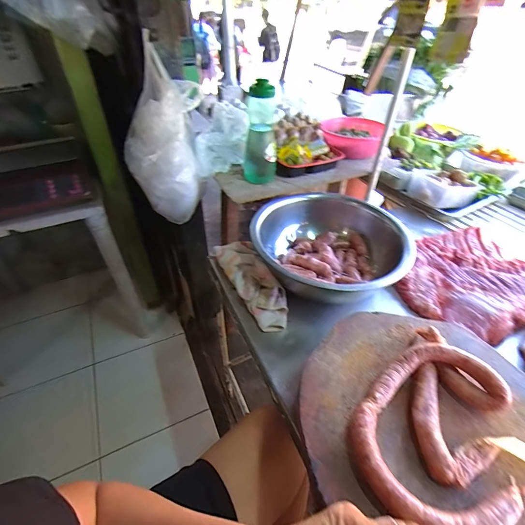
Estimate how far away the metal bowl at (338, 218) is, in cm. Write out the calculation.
Edges: (250, 223), (411, 269)
Actual span ≈ 41.6 cm
Span in pixels = √((411 − 250)² + (269 − 223)²) = 167 px
Focal length ≈ 300 px
Distance = focal length × actual span / span in pixels = 300 × 41.6 / 167 = 74.7 cm
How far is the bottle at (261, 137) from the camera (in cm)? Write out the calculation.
Edges: (263, 78), (258, 184)
Actual span ≈ 28.5 cm
Span in pixels = √((263 − 258)² + (184 − 78)²) = 106 px
Distance = focal length × actual span / span in pixels = 300 × 28.5 / 106 = 80.7 cm
